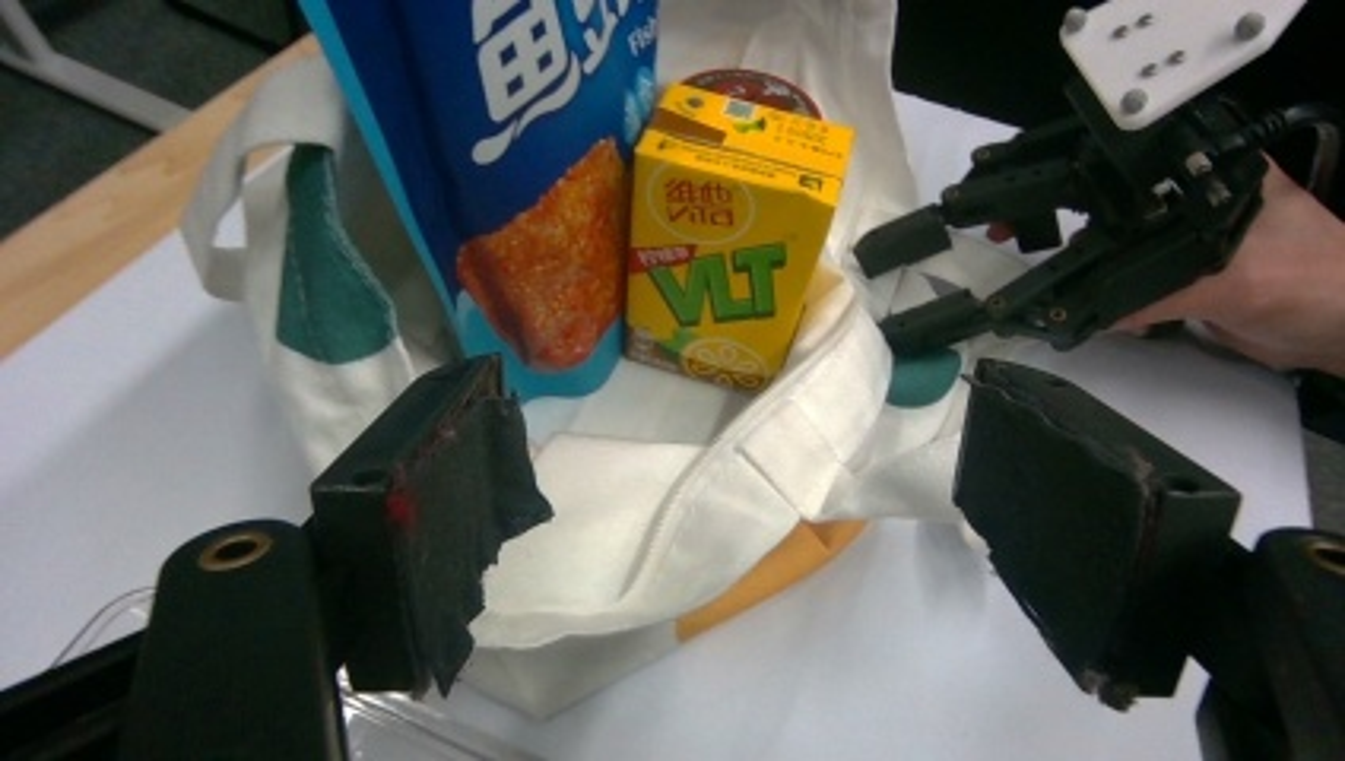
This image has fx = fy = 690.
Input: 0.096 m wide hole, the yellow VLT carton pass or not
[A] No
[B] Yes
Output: [B]
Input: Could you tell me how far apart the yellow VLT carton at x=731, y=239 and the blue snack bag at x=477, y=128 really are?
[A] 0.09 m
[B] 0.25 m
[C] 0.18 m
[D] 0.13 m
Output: [A]
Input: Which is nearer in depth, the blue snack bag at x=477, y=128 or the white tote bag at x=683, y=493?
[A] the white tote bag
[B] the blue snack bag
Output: [B]
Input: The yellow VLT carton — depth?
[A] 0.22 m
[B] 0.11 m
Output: [A]
